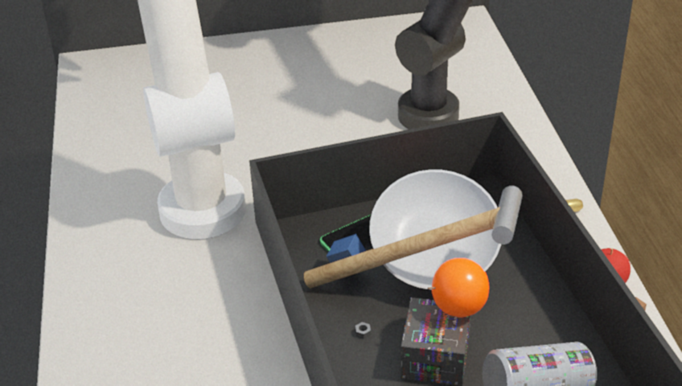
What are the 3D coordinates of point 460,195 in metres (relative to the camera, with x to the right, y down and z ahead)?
(0.173, 0.003, 1.545)

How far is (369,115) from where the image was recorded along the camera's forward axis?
1.861 meters

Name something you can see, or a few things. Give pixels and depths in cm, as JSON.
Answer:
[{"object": "nut", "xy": [364, 327], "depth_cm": 145.3}, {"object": "box", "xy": [433, 344], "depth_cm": 134.9}]

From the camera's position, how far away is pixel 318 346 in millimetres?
1276

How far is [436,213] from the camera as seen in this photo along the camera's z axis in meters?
1.550

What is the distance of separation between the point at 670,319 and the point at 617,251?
84.2cm

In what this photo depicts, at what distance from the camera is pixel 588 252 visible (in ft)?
4.651

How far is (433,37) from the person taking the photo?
1704mm

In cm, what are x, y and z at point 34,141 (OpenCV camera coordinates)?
(-95.4, -15.9, 332.0)

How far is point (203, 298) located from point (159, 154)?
0.215m

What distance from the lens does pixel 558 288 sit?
59.38 inches

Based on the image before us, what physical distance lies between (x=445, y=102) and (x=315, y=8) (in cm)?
41.1

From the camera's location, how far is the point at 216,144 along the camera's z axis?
1559mm

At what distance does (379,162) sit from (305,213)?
0.139 m

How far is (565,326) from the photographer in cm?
145.1

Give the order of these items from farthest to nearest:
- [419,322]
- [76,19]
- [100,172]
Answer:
[76,19]
[100,172]
[419,322]

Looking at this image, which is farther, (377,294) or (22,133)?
(22,133)
